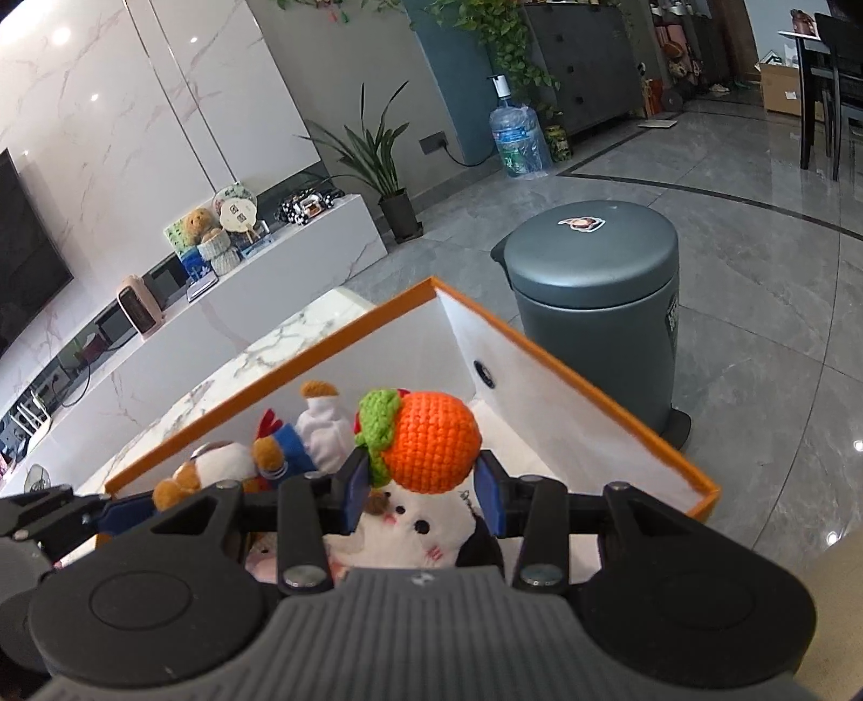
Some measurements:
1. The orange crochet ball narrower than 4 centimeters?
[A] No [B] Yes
[B] Yes
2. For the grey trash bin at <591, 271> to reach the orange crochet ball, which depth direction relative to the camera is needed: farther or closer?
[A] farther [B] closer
[B] closer
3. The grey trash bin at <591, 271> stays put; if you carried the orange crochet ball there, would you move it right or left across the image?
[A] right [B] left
[A] right
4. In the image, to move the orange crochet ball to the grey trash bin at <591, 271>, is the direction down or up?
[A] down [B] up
[B] up
